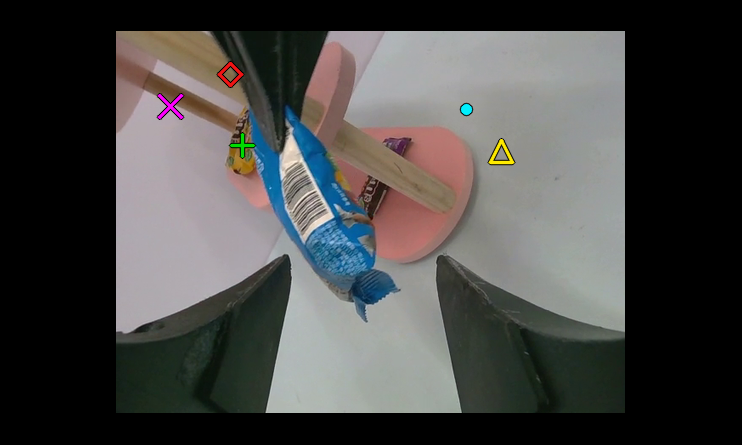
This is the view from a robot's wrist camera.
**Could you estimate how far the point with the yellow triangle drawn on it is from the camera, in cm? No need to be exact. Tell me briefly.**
Close to 36 cm.

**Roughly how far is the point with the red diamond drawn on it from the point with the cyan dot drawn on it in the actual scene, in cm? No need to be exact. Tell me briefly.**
About 31 cm apart.

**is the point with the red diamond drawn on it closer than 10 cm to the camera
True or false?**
false

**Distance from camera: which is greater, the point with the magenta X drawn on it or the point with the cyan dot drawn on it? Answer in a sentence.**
The point with the magenta X drawn on it is more distant.

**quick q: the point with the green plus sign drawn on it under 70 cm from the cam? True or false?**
true

